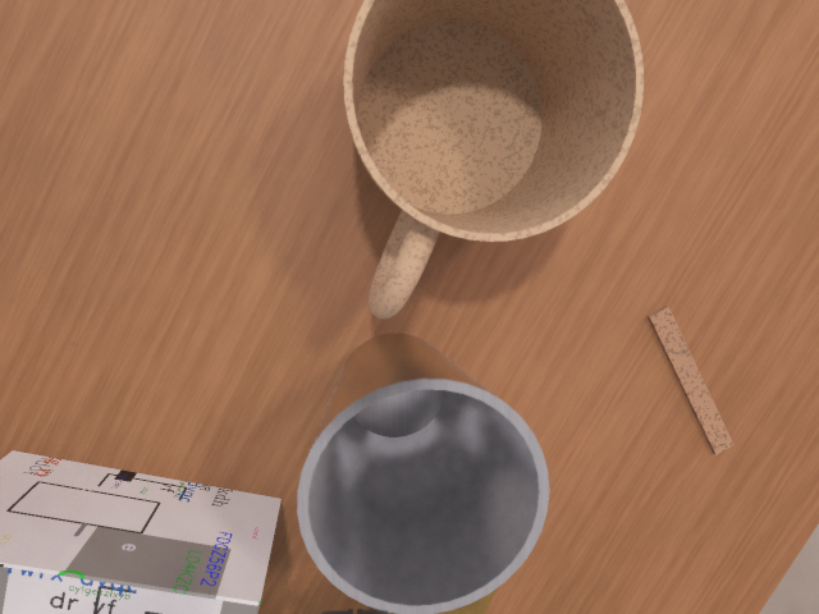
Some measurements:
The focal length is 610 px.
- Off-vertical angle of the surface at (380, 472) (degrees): 6
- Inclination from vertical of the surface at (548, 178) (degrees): 3
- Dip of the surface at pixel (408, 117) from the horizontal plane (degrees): 0
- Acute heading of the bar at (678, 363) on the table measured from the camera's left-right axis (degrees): 61
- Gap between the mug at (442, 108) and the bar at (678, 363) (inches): 3
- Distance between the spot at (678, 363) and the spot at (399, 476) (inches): 5
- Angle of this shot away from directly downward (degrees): 12
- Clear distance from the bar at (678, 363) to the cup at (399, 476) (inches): 4
